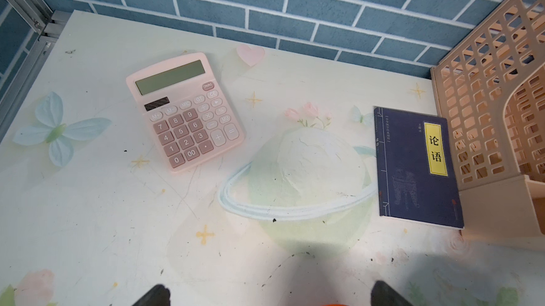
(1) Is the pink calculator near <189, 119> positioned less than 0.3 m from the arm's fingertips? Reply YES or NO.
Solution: YES
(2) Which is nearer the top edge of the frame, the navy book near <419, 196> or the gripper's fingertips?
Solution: The navy book near <419, 196> is nearer the top of the frame than the gripper's fingertips.
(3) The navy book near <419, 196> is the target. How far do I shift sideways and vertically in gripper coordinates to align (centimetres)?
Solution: It's 23.8 cm right and 9.9 cm down.
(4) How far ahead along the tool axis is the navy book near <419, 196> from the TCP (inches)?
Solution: 8.4 in forward.
